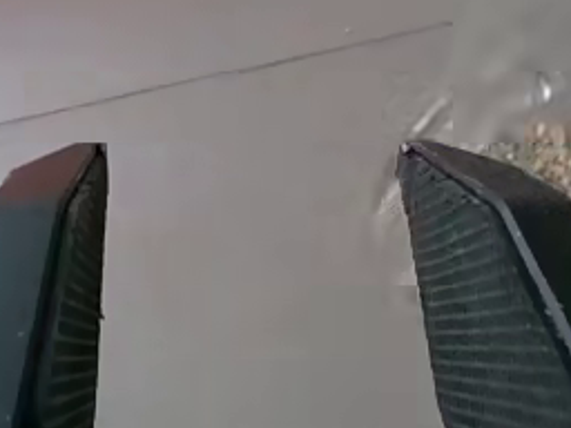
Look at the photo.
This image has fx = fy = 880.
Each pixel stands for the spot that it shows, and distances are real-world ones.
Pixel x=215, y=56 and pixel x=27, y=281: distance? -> 25.3cm
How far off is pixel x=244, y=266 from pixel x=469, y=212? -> 18.1cm
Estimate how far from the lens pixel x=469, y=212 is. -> 8.5cm
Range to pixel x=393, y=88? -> 31.7cm
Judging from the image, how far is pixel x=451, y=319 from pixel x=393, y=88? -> 23.3cm
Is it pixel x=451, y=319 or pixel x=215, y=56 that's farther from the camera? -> pixel x=215, y=56
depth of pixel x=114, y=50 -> 30.9cm
